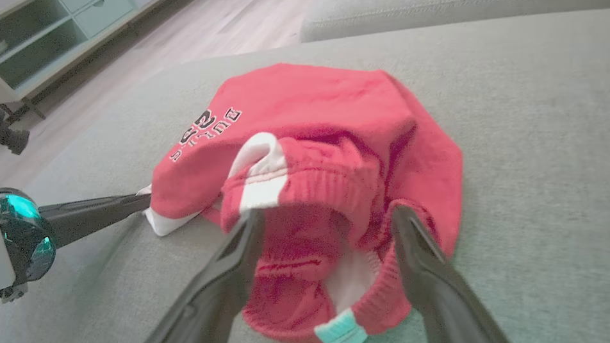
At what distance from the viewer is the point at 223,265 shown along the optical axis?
0.082 m

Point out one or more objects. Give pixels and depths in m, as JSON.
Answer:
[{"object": "small teal tag", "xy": [341, 335], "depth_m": 0.140}, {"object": "ribbed waistband", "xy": [323, 183], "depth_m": 0.126}]

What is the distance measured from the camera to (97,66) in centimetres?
220.9

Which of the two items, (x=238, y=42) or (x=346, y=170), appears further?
(x=238, y=42)

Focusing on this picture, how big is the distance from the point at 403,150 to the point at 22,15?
2.452 metres

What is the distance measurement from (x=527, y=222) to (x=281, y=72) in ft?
0.616

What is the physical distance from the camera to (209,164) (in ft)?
0.706

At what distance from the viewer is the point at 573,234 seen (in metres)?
0.147

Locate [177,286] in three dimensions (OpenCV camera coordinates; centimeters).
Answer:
(-8.9, 8.0, 22.0)

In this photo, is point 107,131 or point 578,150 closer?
point 578,150

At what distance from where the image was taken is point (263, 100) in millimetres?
221

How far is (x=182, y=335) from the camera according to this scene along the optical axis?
62 mm

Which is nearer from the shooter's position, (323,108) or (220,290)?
(220,290)

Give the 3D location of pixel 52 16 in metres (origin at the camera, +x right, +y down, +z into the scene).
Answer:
(-1.471, -0.899, 1.910)

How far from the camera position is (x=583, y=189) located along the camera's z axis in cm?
16.0

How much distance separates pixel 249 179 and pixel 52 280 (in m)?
0.260

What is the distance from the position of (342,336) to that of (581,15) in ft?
1.199

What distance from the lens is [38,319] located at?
258 millimetres
